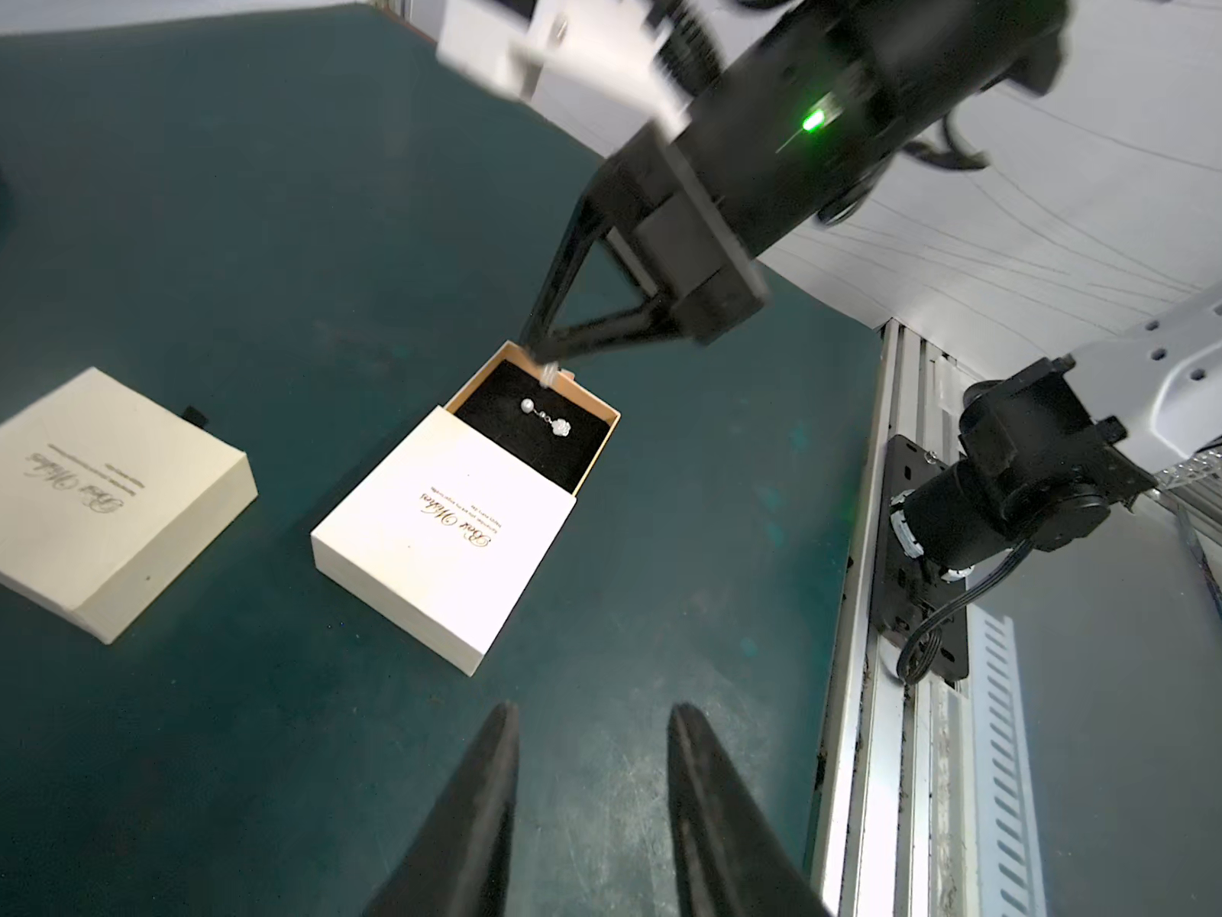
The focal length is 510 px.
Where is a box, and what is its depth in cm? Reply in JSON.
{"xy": [438, 536], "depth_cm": 23.7}
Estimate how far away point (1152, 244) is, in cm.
46.5
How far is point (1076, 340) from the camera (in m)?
0.534
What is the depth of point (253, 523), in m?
0.248
